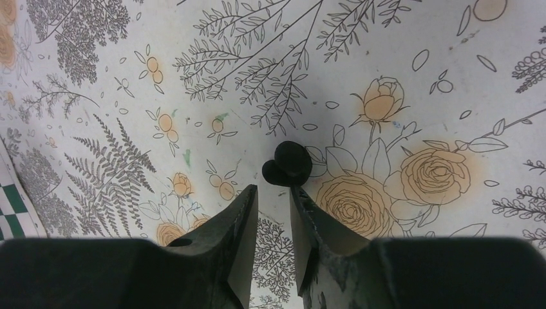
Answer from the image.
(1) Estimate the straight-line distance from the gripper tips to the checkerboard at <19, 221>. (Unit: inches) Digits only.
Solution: 15.2
